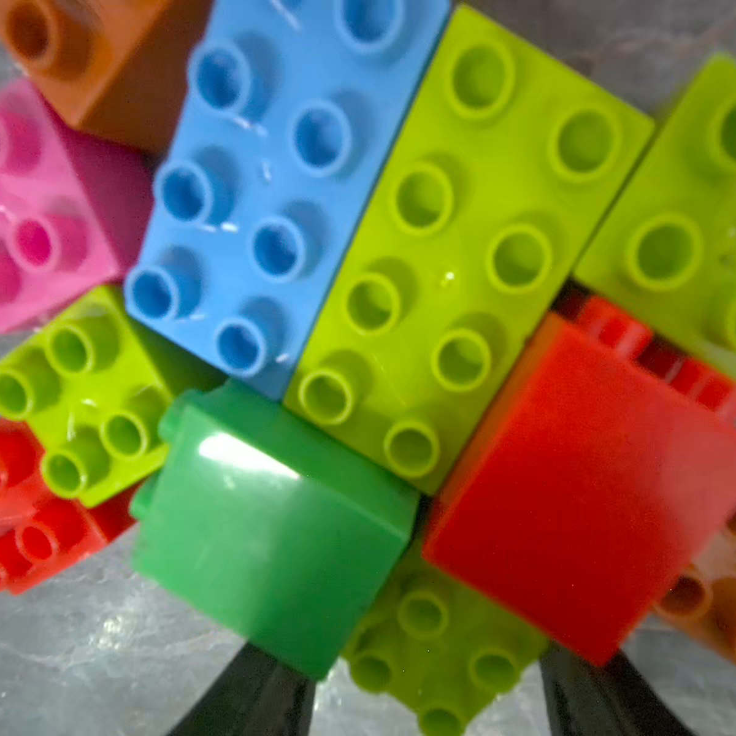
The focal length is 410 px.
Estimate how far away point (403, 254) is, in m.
0.062
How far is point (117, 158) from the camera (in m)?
0.077
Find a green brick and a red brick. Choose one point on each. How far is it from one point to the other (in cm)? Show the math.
Green brick: at (271, 528), depth: about 6.3 cm
Red brick: at (595, 485), depth: about 5.6 cm
Offset across the image: about 4.7 cm
Depth offset = 6.3 - 5.6 = 0.7 cm
Total distance = sqrt(offset across the image^2 + depth offset^2) = sqrt(4.7^2 + 0.7^2) = 4.8 cm
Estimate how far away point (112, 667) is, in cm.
11.9
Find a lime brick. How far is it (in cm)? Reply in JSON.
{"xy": [437, 651], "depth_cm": 7.5}
